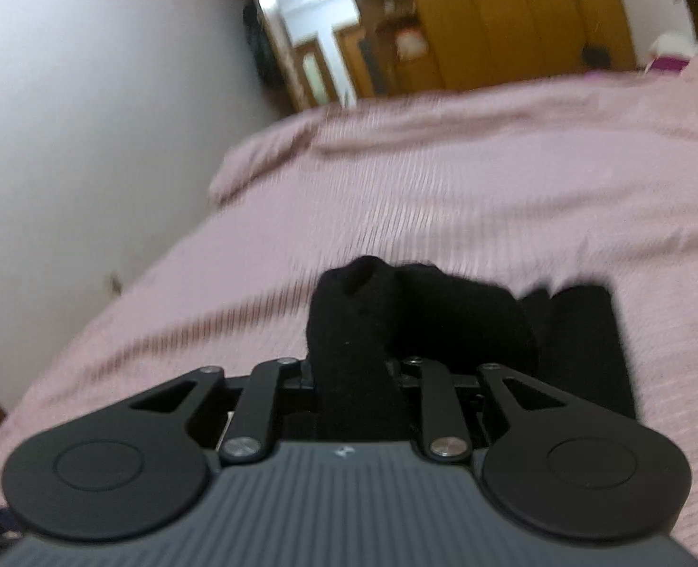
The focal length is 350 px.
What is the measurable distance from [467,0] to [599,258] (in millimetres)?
2610

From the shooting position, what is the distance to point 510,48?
1.943 meters

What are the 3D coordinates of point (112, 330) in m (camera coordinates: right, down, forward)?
(-0.365, 0.078, 0.457)

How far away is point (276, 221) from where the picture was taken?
2.016 feet

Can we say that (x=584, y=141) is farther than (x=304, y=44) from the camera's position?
No

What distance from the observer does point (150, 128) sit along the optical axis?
1.646 meters

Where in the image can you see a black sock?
(365,327)

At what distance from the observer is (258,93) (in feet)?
8.480

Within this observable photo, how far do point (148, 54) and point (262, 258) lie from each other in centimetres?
202.6

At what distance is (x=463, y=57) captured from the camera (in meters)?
2.107

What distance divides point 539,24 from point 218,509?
2.910 metres

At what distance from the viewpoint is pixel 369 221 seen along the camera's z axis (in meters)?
0.468

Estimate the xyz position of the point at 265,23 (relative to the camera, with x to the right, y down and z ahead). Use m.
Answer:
(-0.656, -2.007, 2.152)

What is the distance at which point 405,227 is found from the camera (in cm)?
41.0

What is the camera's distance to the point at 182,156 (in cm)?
187.7

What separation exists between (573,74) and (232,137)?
2595 mm

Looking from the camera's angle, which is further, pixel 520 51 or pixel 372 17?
pixel 372 17

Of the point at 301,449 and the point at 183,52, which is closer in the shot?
the point at 301,449
